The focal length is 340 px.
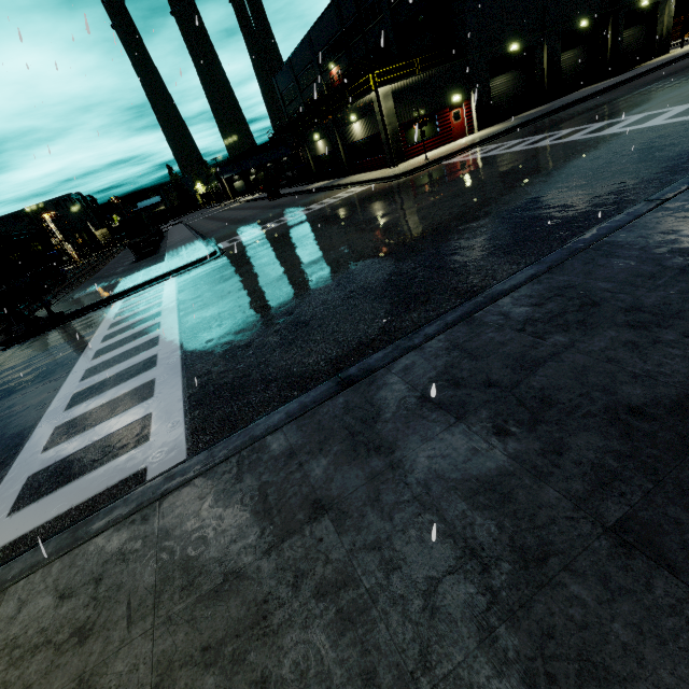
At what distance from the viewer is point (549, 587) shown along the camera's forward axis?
1.88 m

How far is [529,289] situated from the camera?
459cm

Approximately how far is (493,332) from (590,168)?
346 inches

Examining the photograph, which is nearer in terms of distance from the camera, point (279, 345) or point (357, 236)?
point (279, 345)

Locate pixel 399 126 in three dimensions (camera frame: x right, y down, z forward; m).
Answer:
(4.00, -15.72, 24.84)

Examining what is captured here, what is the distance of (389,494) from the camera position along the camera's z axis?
267 centimetres

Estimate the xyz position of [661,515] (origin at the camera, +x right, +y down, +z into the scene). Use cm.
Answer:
(184, 99, 199)

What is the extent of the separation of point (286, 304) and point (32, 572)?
592 centimetres

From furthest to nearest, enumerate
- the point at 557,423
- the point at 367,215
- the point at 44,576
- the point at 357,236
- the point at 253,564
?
the point at 367,215 → the point at 357,236 → the point at 44,576 → the point at 557,423 → the point at 253,564

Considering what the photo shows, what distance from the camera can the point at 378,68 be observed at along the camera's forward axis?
3219 cm

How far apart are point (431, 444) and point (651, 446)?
4.88ft

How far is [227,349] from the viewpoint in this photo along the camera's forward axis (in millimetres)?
6855

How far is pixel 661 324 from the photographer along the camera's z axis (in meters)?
3.27

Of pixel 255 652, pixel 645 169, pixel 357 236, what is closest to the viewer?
pixel 255 652

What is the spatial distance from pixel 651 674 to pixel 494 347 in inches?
106

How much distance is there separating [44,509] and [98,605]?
2.53 metres

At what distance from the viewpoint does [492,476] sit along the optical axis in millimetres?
2525

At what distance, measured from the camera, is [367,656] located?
188 centimetres

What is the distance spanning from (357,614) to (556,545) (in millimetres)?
1244

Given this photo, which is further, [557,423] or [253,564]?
[557,423]

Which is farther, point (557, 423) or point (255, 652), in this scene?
point (557, 423)

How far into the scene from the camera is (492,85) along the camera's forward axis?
2733 cm

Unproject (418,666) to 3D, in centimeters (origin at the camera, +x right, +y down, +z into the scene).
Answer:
(38, 166, 178)
